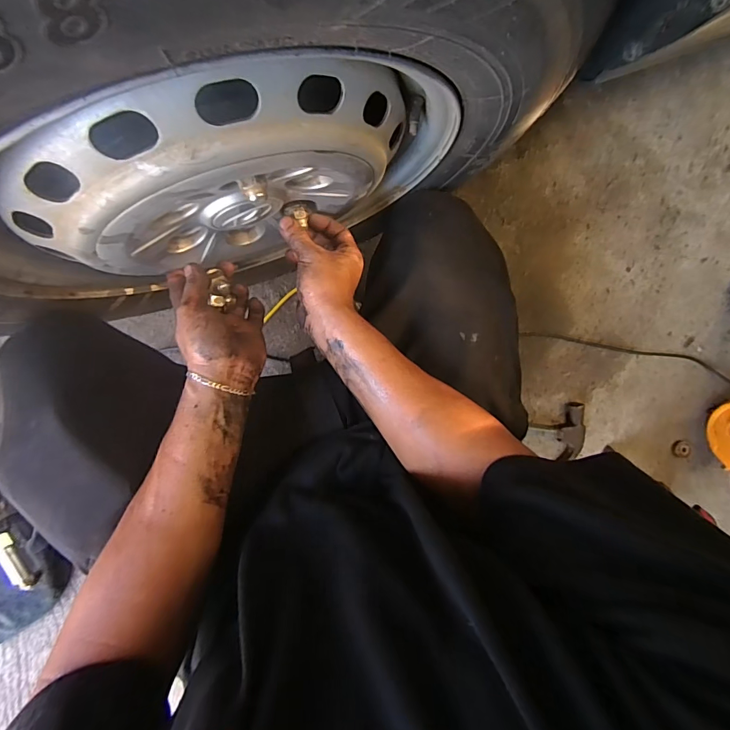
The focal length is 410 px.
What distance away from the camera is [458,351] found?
430 mm

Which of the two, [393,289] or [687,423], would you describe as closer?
[393,289]

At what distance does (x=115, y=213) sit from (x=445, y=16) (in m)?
0.239

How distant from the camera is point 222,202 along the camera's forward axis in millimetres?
363

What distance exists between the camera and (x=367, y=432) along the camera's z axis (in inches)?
17.20

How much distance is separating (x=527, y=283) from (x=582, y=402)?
0.265 meters

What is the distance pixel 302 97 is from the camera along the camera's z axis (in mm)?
251

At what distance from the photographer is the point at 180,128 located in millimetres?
235

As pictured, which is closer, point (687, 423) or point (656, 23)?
point (656, 23)

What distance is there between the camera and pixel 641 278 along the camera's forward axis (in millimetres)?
817

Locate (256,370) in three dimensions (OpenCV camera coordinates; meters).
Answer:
(-0.103, 0.002, 0.397)

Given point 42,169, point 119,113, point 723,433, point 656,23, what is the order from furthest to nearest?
point 723,433 > point 656,23 > point 42,169 > point 119,113

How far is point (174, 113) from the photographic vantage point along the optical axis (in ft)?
0.750

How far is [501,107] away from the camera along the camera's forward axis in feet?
1.035

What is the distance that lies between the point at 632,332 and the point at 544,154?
415 mm

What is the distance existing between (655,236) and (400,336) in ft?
2.367

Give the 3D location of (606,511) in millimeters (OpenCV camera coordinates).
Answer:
(150, 89, 256)

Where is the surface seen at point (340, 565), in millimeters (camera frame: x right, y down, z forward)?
(-16, 139, 304)

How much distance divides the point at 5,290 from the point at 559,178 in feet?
2.941

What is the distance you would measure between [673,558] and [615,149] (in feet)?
2.922

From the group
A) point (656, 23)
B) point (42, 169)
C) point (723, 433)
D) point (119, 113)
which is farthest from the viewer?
point (723, 433)

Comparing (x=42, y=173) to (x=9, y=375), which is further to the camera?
(x=9, y=375)

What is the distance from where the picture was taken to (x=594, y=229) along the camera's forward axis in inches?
31.47
